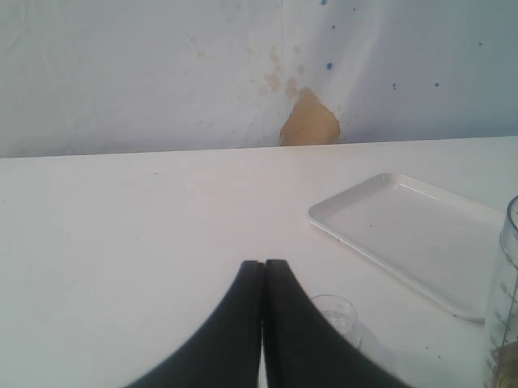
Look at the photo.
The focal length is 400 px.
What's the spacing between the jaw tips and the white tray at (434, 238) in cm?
Around 38.7 cm, I'd say.

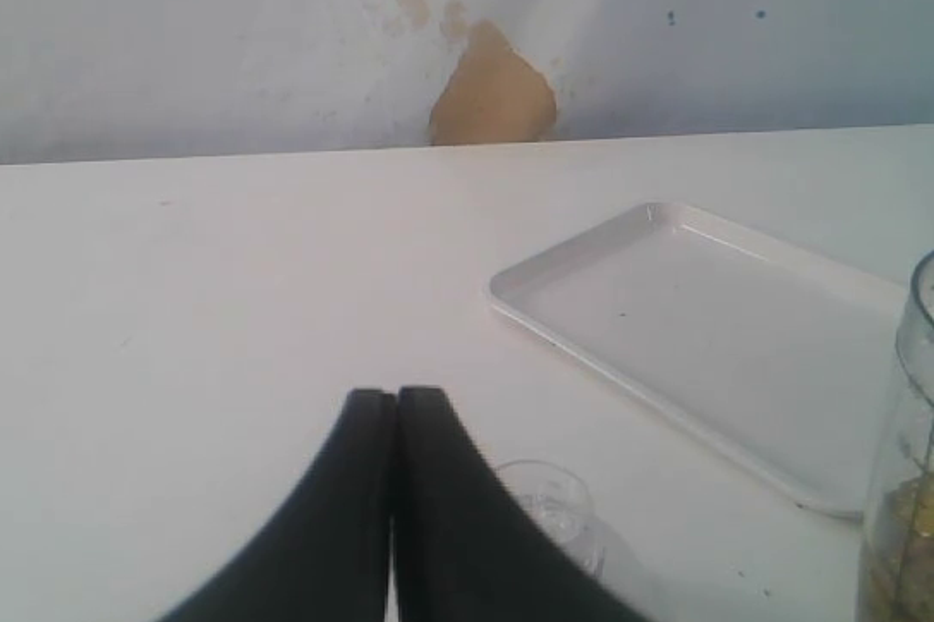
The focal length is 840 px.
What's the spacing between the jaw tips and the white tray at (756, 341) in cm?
Around 38.7 cm, I'd say.

